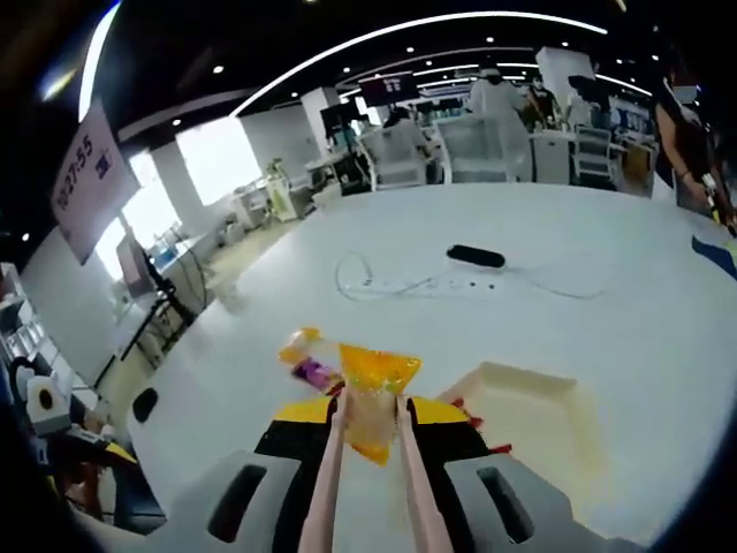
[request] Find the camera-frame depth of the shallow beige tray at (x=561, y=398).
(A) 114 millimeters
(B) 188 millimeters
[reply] B
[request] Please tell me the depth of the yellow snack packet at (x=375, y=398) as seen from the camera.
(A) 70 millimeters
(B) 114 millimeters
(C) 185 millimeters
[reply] B
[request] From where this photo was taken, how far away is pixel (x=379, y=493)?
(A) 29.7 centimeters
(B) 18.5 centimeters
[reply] B
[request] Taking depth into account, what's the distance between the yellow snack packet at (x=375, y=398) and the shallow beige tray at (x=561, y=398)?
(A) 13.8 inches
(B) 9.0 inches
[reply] B
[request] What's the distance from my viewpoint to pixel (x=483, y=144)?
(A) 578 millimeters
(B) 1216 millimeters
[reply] B
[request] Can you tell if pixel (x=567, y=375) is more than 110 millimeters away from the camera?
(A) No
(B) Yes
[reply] B
